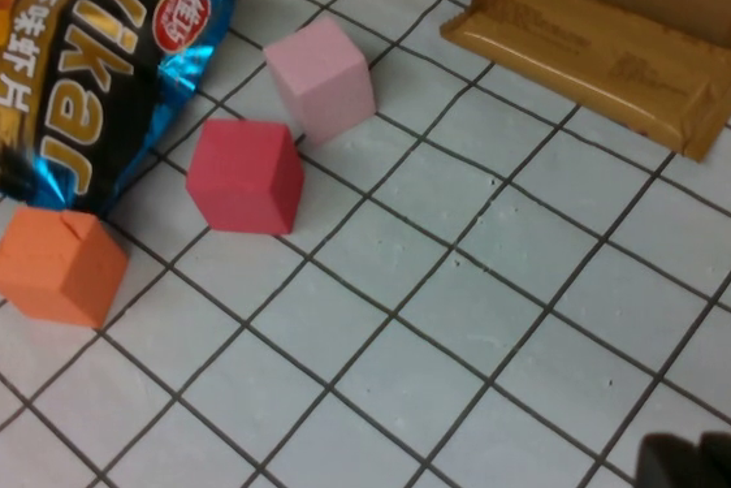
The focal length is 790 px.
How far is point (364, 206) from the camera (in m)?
0.348
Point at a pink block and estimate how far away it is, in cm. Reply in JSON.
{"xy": [319, 69], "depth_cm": 34.5}
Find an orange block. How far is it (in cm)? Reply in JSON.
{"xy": [59, 267], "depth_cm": 30.4}
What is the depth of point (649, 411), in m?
0.292
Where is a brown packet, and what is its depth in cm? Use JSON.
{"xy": [654, 78], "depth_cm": 34.9}
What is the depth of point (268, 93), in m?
0.388
